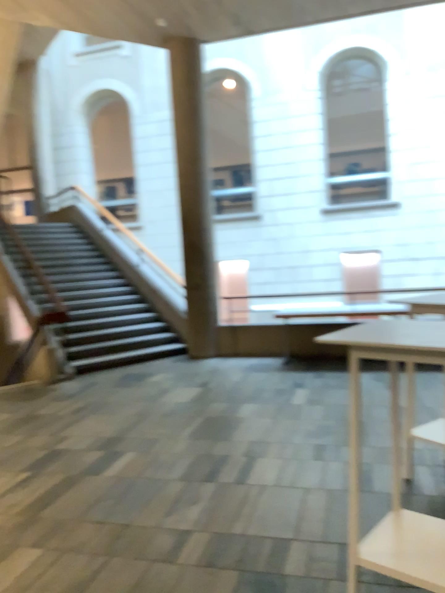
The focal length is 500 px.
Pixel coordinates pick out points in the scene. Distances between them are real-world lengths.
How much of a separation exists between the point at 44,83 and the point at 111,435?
287 cm

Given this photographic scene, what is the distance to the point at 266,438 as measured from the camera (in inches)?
162

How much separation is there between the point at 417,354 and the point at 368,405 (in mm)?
2951

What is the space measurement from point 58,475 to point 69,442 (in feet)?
2.17

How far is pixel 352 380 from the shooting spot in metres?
1.98

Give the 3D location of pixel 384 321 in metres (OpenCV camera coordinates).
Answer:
(0.65, 0.11, 2.03)

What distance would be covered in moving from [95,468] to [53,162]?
2217mm

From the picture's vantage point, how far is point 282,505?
300 cm

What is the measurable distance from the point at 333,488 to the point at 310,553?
28.0 inches

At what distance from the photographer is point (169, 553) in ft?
8.49

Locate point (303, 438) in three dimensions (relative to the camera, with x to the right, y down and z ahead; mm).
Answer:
(652, 1163, 4066)

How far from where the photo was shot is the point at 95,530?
285cm

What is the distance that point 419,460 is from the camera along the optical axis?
325 centimetres

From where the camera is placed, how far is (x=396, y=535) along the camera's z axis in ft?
6.99

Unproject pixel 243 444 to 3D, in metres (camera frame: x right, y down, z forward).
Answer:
(0.16, 1.20, 3.99)

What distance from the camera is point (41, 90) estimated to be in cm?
347

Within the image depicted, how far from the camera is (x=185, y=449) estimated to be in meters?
3.97
